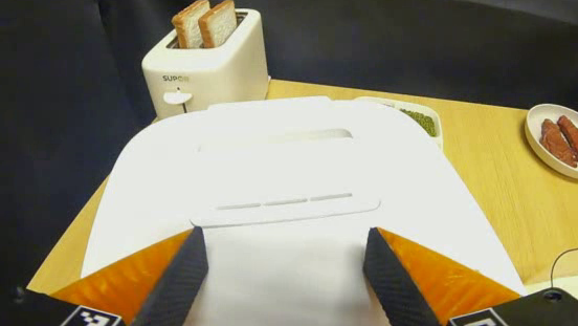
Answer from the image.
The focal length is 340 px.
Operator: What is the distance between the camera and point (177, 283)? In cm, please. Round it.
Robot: 12cm
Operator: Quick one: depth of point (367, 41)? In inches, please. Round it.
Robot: 23in
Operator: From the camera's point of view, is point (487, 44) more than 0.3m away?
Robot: yes
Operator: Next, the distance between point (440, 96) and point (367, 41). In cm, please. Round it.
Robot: 22cm
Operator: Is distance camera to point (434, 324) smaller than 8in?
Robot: yes
